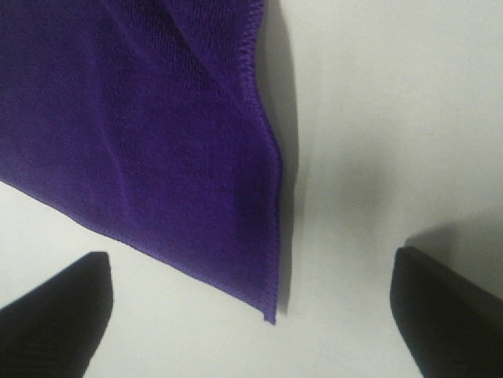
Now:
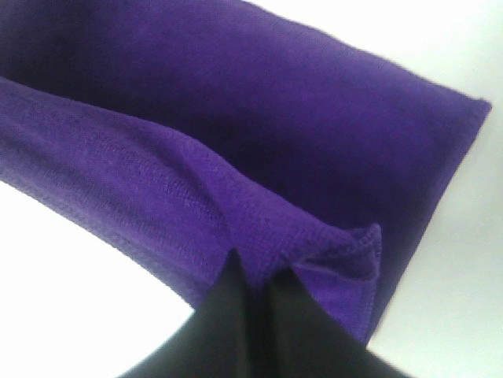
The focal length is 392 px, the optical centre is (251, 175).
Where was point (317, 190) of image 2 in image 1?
out of view
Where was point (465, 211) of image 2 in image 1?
out of view
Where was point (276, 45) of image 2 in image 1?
out of view
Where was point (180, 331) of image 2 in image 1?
on the gripper
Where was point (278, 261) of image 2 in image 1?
on the gripper
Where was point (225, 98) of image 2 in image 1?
out of view
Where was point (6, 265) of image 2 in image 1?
out of view
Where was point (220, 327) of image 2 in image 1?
on the gripper
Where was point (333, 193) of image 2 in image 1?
out of view
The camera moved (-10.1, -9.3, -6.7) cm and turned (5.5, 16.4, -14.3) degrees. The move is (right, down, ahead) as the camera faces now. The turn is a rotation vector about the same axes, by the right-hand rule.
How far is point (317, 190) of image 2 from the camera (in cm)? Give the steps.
In image 1: out of view, so can't triangulate
Depth ≈ 18.5 cm
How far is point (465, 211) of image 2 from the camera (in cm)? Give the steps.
In image 1: out of view, so can't triangulate
Depth ≈ 17.1 cm
